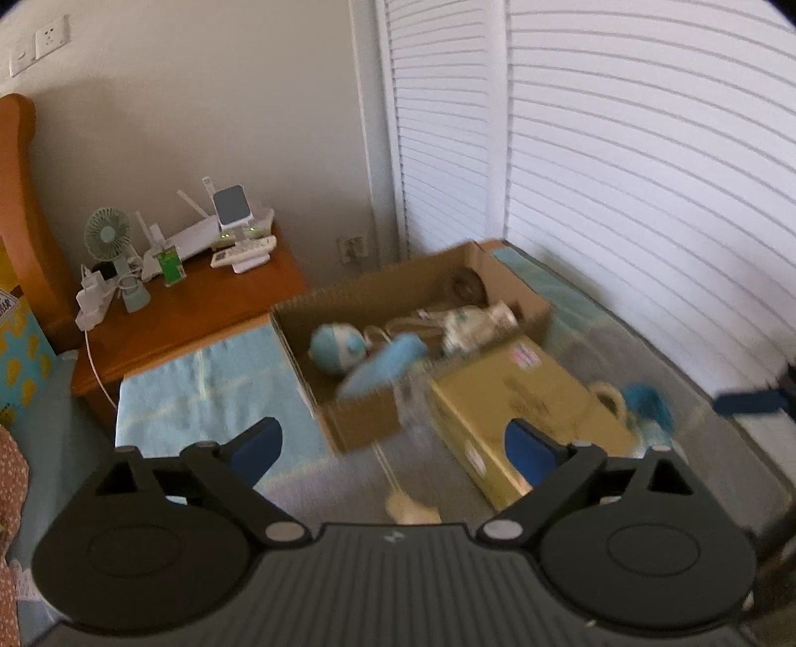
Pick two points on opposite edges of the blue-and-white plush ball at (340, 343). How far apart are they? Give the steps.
Real span ≈ 4.8 cm
Edge pixels: (318, 366), (356, 328)
Apparent span = √((356 − 318)² + (366 − 328)²) = 54 px
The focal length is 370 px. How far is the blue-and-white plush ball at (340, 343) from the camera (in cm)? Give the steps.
Depth = focal length × real span ÷ apparent span = 370 × 4.8 ÷ 54 = 32.9 cm
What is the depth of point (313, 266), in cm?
102.3
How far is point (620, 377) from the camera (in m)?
0.311
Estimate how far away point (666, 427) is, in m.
0.259
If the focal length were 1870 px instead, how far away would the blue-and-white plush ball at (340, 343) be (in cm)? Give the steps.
Depth = focal length × real span ÷ apparent span = 1870 × 4.8 ÷ 54 = 166.2 cm
